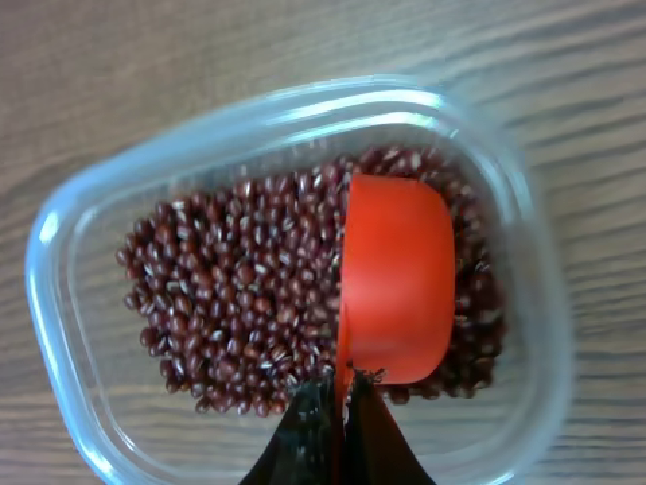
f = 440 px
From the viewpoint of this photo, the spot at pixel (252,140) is 7.7 inches away.
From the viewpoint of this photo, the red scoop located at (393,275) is 4.5 inches away.
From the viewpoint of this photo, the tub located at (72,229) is 9.0 inches away.
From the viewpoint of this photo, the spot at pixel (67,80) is 8.6 inches away.
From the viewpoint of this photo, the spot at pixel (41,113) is 8.8 inches away.
